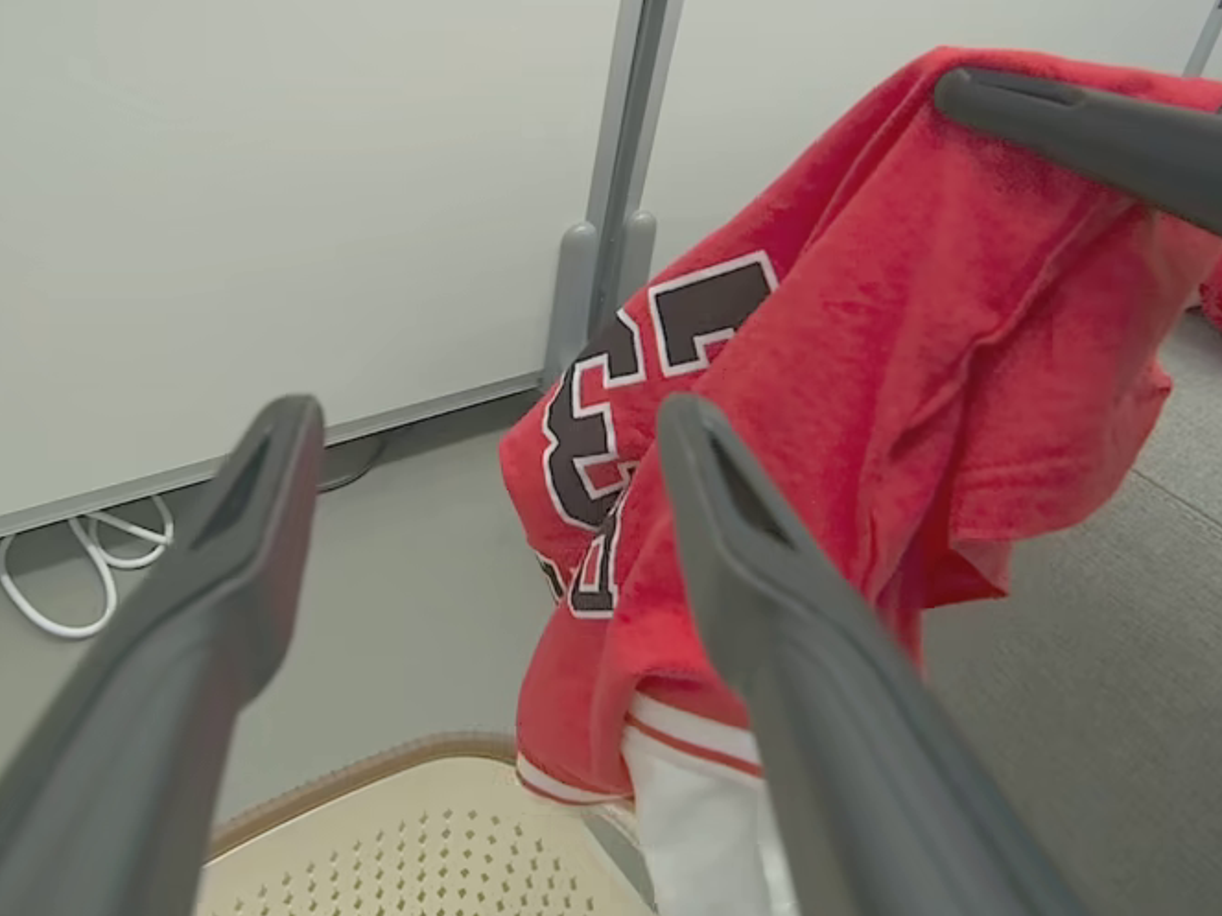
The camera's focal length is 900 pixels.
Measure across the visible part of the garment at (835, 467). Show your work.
Physical size ≈ 12.4 cm
Edges: (611, 322), (1004, 577)
Apparent size = √((1004 − 611)² + (577 − 322)²) = 468 px
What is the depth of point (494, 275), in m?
0.832
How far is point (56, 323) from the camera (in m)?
0.624
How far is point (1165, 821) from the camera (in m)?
0.393
